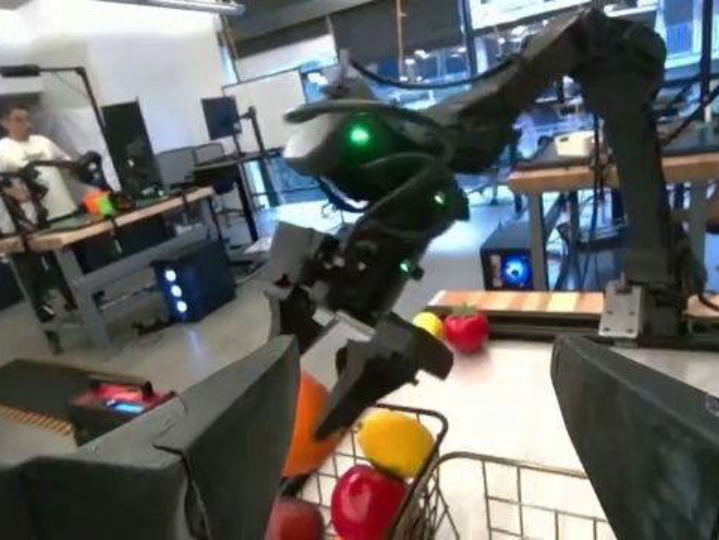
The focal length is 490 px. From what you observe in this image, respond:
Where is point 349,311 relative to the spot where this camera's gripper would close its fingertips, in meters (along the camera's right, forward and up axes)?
(-0.022, 0.240, -0.009)

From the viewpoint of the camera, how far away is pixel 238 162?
14.544ft

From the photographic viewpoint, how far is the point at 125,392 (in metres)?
1.911

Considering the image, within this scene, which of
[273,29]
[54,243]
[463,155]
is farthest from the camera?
[273,29]

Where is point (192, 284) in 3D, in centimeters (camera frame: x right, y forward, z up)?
(-119.6, 353.9, -10.3)

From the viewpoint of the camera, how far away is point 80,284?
3.177 meters

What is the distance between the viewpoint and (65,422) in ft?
8.447

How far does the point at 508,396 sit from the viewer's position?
63.3 cm

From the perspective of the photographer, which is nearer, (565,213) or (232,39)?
(565,213)

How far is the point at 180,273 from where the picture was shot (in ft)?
11.533

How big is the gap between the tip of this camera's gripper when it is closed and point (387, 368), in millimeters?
227

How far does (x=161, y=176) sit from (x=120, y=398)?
8.677 ft

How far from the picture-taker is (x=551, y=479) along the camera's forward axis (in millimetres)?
491

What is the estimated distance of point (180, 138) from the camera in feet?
16.822

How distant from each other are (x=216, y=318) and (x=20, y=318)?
7.424 feet

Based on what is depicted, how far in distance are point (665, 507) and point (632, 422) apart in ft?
0.041

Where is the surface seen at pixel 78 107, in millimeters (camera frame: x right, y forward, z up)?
(-2188, 3866, 1268)

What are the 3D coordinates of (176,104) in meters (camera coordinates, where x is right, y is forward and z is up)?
(-1.886, 5.081, 1.707)

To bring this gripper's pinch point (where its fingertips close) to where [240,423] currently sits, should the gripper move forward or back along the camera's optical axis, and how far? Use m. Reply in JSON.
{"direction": "back", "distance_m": 0.035}

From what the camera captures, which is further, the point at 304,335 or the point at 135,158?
the point at 135,158

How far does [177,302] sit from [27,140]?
1.517 m

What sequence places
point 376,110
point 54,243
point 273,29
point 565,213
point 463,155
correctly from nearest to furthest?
1. point 376,110
2. point 463,155
3. point 565,213
4. point 54,243
5. point 273,29

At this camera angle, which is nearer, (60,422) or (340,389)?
(340,389)

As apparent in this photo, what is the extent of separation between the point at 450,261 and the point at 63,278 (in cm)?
264.4

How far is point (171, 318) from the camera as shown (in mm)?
3668

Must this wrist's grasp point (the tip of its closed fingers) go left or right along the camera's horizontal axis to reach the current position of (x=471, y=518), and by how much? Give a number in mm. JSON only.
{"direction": "right", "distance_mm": 95}

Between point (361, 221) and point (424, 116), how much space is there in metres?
0.095
